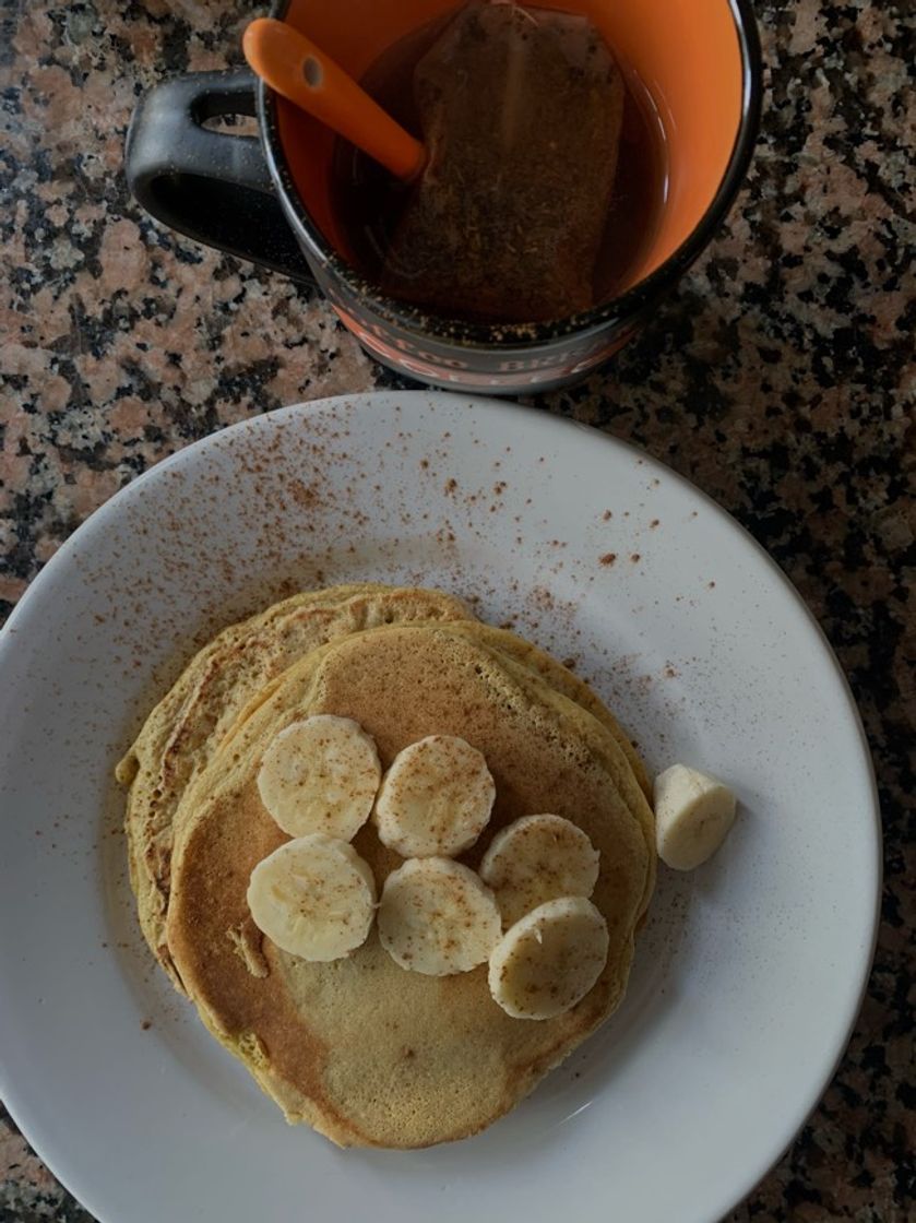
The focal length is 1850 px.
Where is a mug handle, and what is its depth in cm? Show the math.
Position in the image: (211, 171)
Opposite edges: (156, 85), (294, 278)
Span in pixels = sqrt((294 - 156)**2 + (278 - 85)**2) = 237 px
Real span ~ 5.7 cm
Distance = focal length * real span / span in pixels = 1850 * 5.7 / 237 = 44.5 cm
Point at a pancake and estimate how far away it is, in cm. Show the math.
Position in the image: (364, 998)
Opposite edges: (316, 1127), (485, 634)
Span in pixels = sqrt((485 - 316)**2 + (1127 - 634)**2) = 521 px
Real span ~ 14.3 cm
Distance = focal length * real span / span in pixels = 1850 * 14.3 / 521 = 50.8 cm
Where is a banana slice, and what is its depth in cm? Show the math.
Position in the image: (313, 898)
Opposite edges: (257, 865), (368, 929)
Span in pixels = sqrt((368 - 257)**2 + (929 - 865)**2) = 128 px
Real span ~ 3.4 cm
Distance = focal length * real span / span in pixels = 1850 * 3.4 / 128 = 49.1 cm
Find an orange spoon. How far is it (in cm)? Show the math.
Position in the image: (328, 93)
Opposite edges: (247, 27), (418, 169)
Span in pixels = sqrt((418 - 247)**2 + (169 - 27)**2) = 222 px
Real span ~ 5.0 cm
Distance = focal length * real span / span in pixels = 1850 * 5.0 / 222 = 41.7 cm
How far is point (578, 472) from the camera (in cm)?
51.9
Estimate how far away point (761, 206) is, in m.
0.554
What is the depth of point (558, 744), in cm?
50.8
